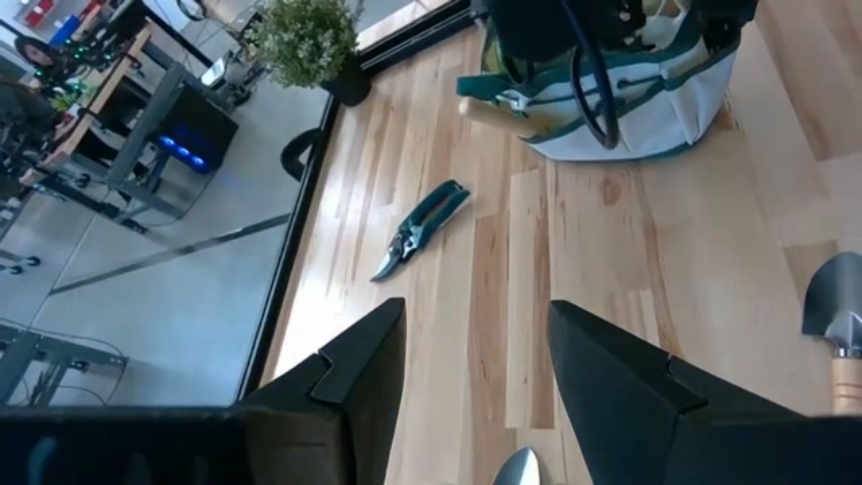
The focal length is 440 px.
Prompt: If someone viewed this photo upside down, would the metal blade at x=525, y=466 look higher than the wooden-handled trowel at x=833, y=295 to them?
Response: Yes

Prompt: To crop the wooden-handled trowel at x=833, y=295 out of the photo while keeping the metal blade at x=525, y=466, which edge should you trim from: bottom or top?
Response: Top

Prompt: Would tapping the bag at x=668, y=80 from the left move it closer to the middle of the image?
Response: No

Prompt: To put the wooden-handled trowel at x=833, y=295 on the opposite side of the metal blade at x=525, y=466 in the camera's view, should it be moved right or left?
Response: Left

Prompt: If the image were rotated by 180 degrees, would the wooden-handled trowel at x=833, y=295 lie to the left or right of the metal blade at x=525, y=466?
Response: Left

